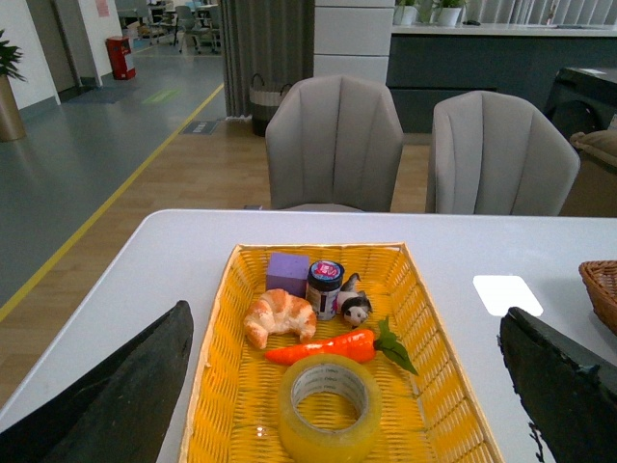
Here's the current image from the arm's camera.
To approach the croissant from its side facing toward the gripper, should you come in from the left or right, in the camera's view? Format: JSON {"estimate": "right"}
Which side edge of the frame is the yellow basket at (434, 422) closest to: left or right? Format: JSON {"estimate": "right"}
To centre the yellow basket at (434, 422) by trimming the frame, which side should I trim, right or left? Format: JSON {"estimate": "left"}
